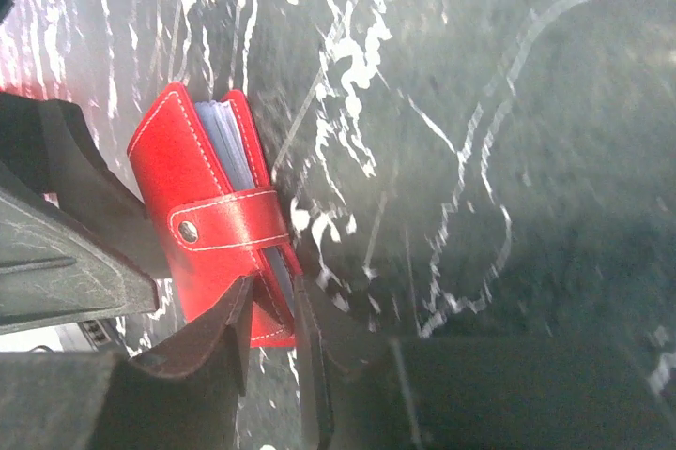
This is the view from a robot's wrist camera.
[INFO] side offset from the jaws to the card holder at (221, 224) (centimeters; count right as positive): -1.9
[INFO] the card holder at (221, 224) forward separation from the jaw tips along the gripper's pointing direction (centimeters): 1.7
